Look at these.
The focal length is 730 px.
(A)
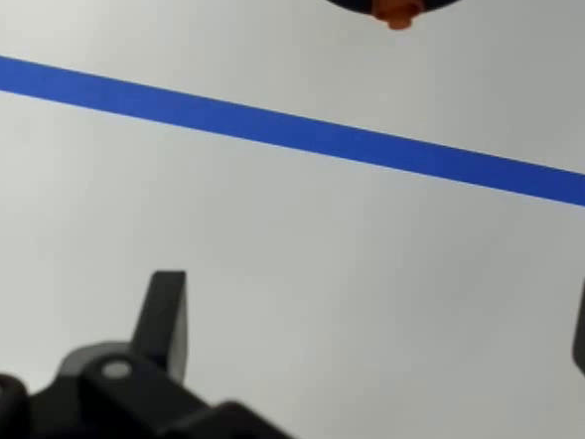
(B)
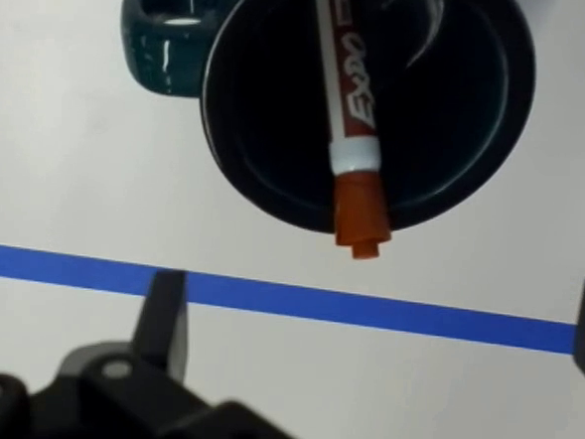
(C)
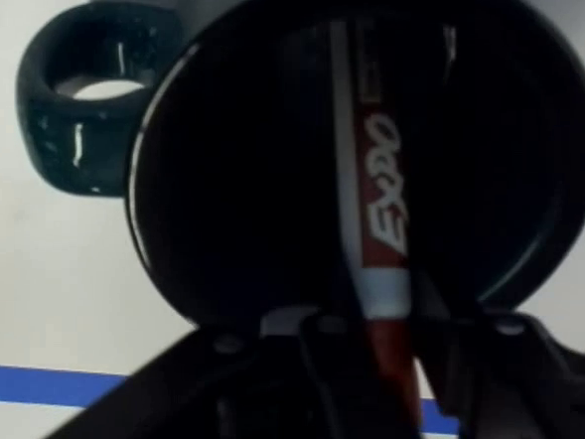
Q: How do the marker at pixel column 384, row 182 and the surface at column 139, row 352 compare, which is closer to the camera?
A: the marker at pixel column 384, row 182
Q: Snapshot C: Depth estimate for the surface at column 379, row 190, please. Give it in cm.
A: about 16.9cm
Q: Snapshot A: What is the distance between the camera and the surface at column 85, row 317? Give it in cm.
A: about 55.8cm
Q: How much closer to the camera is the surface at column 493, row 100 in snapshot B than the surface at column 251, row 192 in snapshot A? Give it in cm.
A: 24.0cm
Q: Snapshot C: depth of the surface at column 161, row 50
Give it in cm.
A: about 20.2cm
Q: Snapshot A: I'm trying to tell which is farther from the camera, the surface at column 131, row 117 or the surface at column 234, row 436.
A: the surface at column 131, row 117
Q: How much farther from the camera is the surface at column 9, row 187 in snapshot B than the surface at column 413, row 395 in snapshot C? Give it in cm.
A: 19.7cm
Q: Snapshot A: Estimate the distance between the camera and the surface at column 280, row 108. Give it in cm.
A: about 43.0cm
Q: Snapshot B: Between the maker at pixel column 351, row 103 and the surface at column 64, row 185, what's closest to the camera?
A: the maker at pixel column 351, row 103
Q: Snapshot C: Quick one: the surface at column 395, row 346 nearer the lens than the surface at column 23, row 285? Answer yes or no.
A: yes
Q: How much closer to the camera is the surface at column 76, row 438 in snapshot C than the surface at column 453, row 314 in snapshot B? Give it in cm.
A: 32.1cm
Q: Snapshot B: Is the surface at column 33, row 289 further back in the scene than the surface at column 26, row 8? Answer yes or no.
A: yes
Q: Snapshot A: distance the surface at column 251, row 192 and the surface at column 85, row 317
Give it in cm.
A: about 18.5cm
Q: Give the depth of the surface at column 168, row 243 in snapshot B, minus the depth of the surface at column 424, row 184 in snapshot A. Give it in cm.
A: -8.8cm
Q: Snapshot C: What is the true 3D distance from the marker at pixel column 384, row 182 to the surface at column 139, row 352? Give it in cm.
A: about 18.2cm
